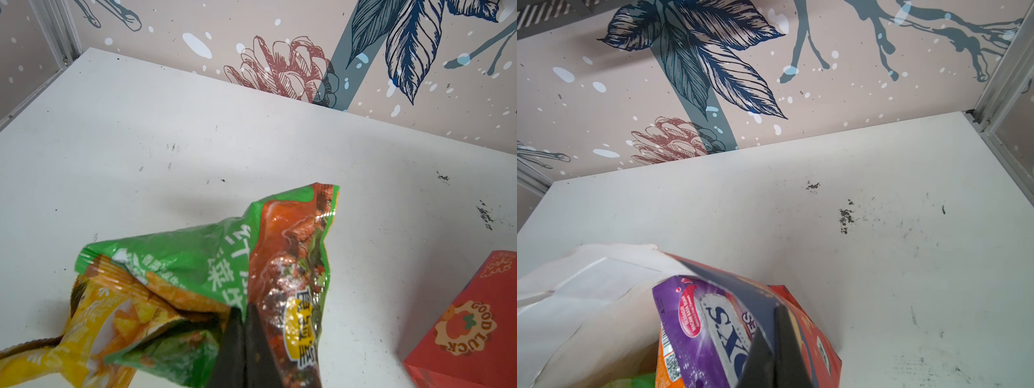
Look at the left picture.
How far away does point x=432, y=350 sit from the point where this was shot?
Approximately 9.4in.

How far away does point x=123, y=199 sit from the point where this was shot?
Approximately 10.9in.

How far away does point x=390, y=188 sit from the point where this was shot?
Approximately 16.8in.

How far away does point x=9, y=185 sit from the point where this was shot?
Approximately 9.7in.

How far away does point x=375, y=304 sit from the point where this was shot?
Approximately 11.7in.

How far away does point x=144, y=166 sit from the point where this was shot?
Approximately 12.3in.

